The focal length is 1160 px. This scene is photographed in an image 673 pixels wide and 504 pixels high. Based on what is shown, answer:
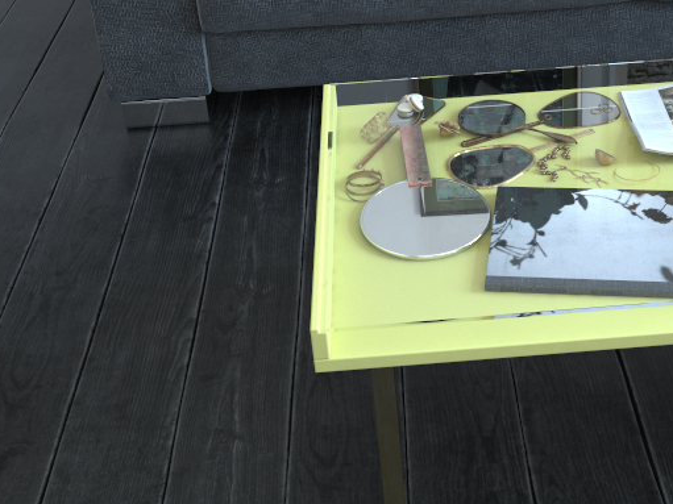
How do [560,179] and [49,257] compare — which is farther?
[560,179]

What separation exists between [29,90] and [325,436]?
141 cm

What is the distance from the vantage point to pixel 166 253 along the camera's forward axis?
222cm

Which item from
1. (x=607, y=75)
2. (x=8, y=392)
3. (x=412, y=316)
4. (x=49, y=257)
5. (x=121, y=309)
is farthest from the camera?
(x=607, y=75)

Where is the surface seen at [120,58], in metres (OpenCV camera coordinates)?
(-0.46, -0.41, 2.49)

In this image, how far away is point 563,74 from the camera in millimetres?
12843

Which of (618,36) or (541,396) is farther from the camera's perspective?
(618,36)

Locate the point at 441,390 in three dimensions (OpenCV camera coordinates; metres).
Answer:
(0.16, 0.21, 1.85)

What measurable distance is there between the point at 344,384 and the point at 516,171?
1026 cm

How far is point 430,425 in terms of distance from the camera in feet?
5.88

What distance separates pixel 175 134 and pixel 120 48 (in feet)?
0.75

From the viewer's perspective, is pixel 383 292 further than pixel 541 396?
Yes

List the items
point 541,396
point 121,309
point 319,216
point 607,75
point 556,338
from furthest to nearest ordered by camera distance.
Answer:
point 607,75 → point 121,309 → point 541,396 → point 319,216 → point 556,338

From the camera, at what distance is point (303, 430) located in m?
1.82

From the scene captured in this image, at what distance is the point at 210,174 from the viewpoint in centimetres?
243

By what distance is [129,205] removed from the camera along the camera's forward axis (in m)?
2.36

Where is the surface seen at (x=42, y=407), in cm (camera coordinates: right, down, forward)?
(-45, 23, 192)

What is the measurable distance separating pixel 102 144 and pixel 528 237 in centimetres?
934

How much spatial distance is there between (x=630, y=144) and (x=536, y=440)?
10483 millimetres

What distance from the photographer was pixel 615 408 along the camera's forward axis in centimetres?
178

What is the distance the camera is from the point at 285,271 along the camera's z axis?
7.01 ft

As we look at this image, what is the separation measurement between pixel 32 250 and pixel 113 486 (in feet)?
2.14

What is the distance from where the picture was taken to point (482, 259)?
456 inches
